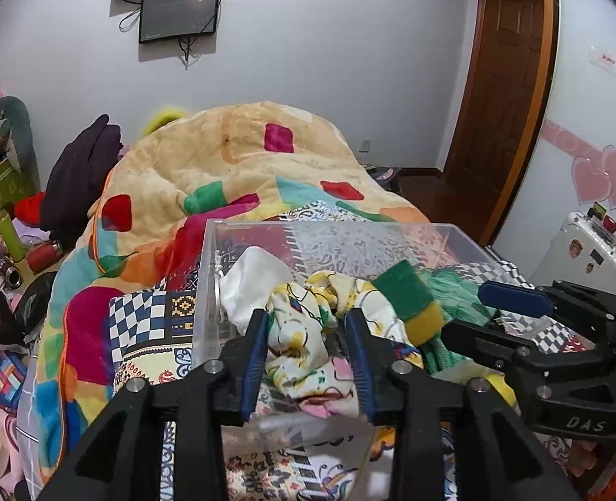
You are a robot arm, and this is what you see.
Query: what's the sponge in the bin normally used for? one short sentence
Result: it's normally used for scrubbing and washing dishes or surfaces.
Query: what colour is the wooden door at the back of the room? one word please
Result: brown
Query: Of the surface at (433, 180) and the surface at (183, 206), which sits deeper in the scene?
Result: surface at (433, 180)
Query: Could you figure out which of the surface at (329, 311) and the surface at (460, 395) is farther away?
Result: surface at (329, 311)
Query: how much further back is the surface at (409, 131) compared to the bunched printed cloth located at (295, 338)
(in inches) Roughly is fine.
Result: 67
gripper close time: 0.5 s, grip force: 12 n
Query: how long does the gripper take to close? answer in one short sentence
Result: the gripper takes 0.5 s to close.
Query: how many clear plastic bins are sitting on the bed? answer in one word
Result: one
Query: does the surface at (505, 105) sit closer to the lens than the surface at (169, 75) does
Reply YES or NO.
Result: NO.
